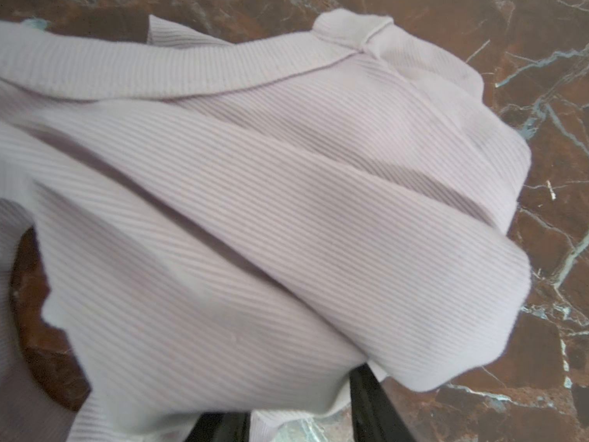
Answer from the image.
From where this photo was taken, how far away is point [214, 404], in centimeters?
6.5cm

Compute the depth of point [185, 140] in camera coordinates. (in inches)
2.9in

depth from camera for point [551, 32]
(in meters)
0.169m

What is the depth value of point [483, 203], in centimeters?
8.8cm

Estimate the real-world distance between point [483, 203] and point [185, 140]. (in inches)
3.9in

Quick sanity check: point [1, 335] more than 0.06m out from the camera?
yep

